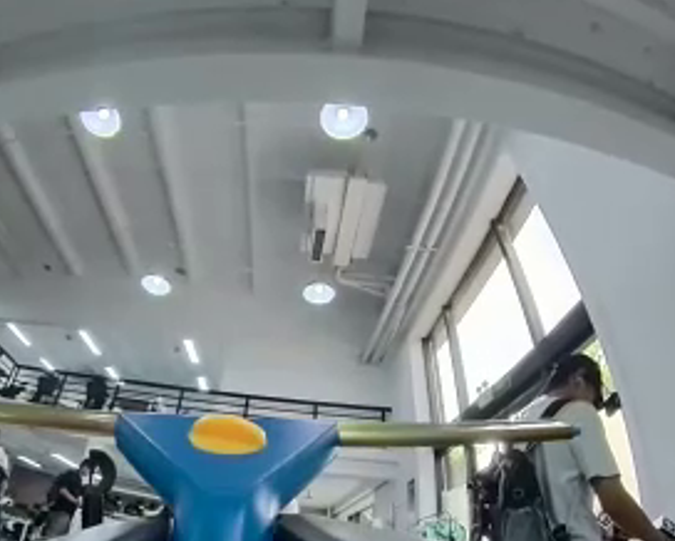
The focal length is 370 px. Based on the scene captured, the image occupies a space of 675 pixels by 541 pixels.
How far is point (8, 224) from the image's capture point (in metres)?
5.627

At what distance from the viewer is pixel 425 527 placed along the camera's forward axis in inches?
159.11

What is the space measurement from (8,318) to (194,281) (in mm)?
4200

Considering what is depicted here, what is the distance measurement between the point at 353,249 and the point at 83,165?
4.719 metres

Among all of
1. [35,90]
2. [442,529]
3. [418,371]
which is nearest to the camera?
[35,90]

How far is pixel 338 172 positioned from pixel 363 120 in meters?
1.100

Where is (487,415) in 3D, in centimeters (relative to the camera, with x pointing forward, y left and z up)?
(432.5, -183.8, -163.6)

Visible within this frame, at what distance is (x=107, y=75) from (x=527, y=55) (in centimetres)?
179.0

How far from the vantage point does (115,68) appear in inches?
50.37

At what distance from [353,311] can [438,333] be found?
183.5cm

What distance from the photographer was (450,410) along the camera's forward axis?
213.68 inches

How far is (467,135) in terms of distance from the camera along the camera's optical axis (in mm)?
4394

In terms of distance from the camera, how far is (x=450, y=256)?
17.600 ft

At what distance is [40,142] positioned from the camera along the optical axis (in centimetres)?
488.2

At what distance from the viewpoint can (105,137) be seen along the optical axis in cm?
521.6

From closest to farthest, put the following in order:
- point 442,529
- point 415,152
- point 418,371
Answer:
point 442,529 < point 415,152 < point 418,371

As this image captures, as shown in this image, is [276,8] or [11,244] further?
[11,244]

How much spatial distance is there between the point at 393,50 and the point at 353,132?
10.213 feet

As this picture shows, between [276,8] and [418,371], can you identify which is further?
[418,371]

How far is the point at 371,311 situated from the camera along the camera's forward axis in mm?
7567

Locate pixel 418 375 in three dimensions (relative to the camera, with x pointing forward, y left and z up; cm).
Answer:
(618.2, -136.4, -168.5)

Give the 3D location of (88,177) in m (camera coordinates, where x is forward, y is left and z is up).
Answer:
(5.523, 4.148, 1.774)
